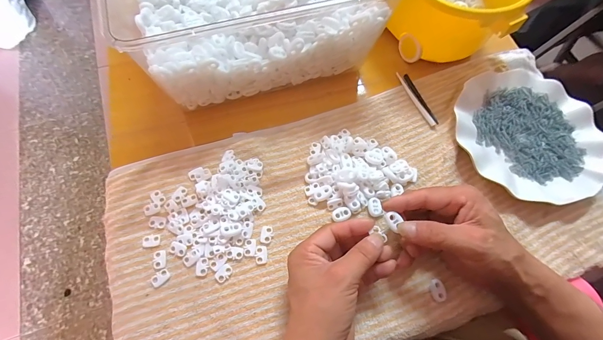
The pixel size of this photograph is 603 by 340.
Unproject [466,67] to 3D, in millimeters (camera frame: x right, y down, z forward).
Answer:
(243, -150, 436)

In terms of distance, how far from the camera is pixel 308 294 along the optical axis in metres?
0.24

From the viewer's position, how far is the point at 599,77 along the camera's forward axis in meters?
1.03

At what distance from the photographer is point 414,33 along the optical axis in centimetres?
40.0

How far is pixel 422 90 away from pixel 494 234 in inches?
9.40

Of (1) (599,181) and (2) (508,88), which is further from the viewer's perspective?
(2) (508,88)

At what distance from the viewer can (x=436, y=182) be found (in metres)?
0.36

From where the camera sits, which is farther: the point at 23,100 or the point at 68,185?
the point at 23,100

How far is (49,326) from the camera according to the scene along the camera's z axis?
2.355ft

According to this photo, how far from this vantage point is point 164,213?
1.093 ft

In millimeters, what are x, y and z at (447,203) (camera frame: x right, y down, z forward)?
(138, 31, 279)

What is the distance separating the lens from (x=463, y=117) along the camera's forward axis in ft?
1.25

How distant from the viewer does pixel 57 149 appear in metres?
0.91

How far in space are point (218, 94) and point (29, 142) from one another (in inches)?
36.23

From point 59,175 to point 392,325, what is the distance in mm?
1010

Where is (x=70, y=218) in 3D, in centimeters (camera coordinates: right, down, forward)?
(-65.1, 13.6, 83.8)

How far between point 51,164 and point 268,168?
89.1cm

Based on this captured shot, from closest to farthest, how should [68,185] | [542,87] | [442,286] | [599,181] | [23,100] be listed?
1. [442,286]
2. [599,181]
3. [542,87]
4. [68,185]
5. [23,100]

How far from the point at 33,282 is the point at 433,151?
98.5cm

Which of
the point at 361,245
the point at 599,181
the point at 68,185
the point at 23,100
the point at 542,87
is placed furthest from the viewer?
the point at 23,100

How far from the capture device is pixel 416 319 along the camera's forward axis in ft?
0.99

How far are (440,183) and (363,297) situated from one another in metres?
0.16
